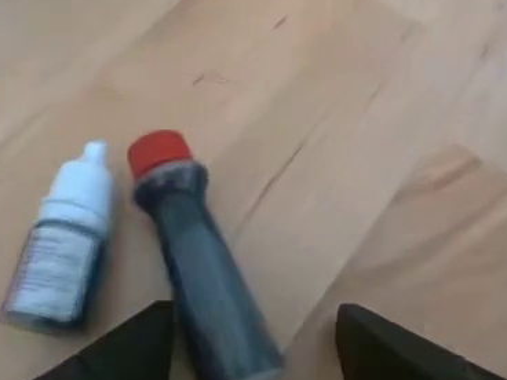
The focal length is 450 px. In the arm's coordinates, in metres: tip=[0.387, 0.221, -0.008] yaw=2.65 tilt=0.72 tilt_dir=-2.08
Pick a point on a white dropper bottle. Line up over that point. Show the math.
White dropper bottle: pixel (61, 254)
Going straight down, the gripper lands at: (264, 321)
Error right in the image ~ -0.045 m
Error up in the image ~ 0.011 m
Image right, in the arm's axes = (cos(yaw), sin(yaw)) = (cos(2.65), sin(2.65)) = (-0.882, 0.472)
Image up, in the arm's axes = (-sin(yaw), cos(yaw)) = (-0.472, -0.882)
Move = error right * image right + error up * image up = -0.045 * (-0.882, 0.472) + 0.011 * (-0.472, -0.882) = (0.034, -0.031) m
New position = tip + move = (0.387, 0.221) + (0.034, -0.031) = (0.421, 0.190) m
Distance to move = sqrt(0.034**2 + (-0.031)**2) = 0.046 m
Lined up before the move (within 0.02 m)? 0.046 >= 0.02, so no
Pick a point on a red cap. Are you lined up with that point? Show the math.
Red cap: pixel (159, 152)
Going straight down, the gripper lands at: (264, 321)
Error right in the image ~ -0.027 m
Error up in the image ~ 0.037 m
Image right, in the arm's axes = (cos(yaw), sin(yaw)) = (cos(2.65), sin(2.65)) = (-0.882, 0.472)
Image up, in the arm's axes = (-sin(yaw), cos(yaw)) = (-0.472, -0.882)
Move = error right * image right + error up * image up = -0.027 * (-0.882, 0.472) + 0.037 * (-0.472, -0.882) = (0.006, -0.045) m
New position = tip + move = (0.387, 0.221) + (0.006, -0.045) = (0.393, 0.176) m
Distance to move = sqrt(0.006**2 + (-0.045)**2) = 0.045 m
Lined up (within 0.02 m)? 0.045 >= 0.02, so no
